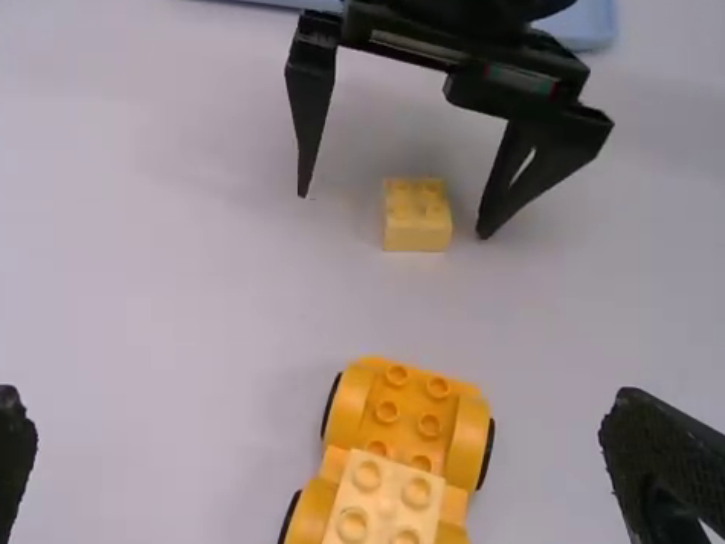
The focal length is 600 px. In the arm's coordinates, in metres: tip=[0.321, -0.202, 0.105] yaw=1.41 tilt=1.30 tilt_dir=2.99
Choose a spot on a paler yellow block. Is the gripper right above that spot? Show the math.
Paler yellow block: pixel (380, 512)
Going straight down, the gripper lands: below the picture
Gap right in the picture ≈ 0.016 m
Gap up in the picture ≈ 0.025 m
Picture right, in the arm's axes = (cos(yaw), sin(yaw)) = (cos(1.41), sin(1.41)) = (0.160, 0.987)
Picture up, in the arm's axes = (-sin(yaw), cos(yaw)) = (-0.987, 0.160)
Move = gap right * picture right + gap up * picture up = 0.016 * (0.160, 0.987) + 0.025 * (-0.987, 0.160) = (-0.022, 0.020) m
Goal = tip + move = (0.321, -0.202) + (-0.022, 0.020) = (0.299, -0.182) m
Length of the move = sqrt((-0.022)^2 + 0.020^2) = 0.030 m
Lined up (within 0.02 m)? 0.030 >= 0.02, so no
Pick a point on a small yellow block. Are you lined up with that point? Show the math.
Small yellow block: pixel (415, 214)
Going straight down, the gripper lands: below the picture
Gap right in the picture ≈ 0.047 m
Gap up in the picture ≈ 0.173 m
Picture right, in the arm's axes = (cos(yaw), sin(yaw)) = (cos(1.41), sin(1.41)) = (0.160, 0.987)
Picture up, in the arm's axes = (-sin(yaw), cos(yaw)) = (-0.987, 0.160)
Move = gap right * picture right + gap up * picture up = 0.047 * (0.160, 0.987) + 0.173 * (-0.987, 0.160) = (-0.163, 0.074) m
Goal = tip + move = (0.321, -0.202) + (-0.163, 0.074) = (0.158, -0.128) m
Length of the move = sqrt((-0.163)^2 + 0.074^2) = 0.179 m
Lined up (within 0.02 m)? 0.179 >= 0.02, so no
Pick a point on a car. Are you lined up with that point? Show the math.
Car: pixel (418, 413)
Going straight down, the gripper lands: below the picture
Gap right in the picture ≈ 0.035 m
Gap up in the picture ≈ 0.067 m
Picture right, in the arm's axes = (cos(yaw), sin(yaw)) = (cos(1.41), sin(1.41)) = (0.160, 0.987)
Picture up, in the arm's axes = (-sin(yaw), cos(yaw)) = (-0.987, 0.160)
Move = gap right * picture right + gap up * picture up = 0.035 * (0.160, 0.987) + 0.067 * (-0.987, 0.160) = (-0.061, 0.045) m
Goal = tip + move = (0.321, -0.202) + (-0.061, 0.045) = (0.260, -0.157) m
Length of the move = sqrt((-0.061)^2 + 0.045^2) = 0.076 m
Lined up (within 0.02 m)? 0.076 >= 0.02, so no
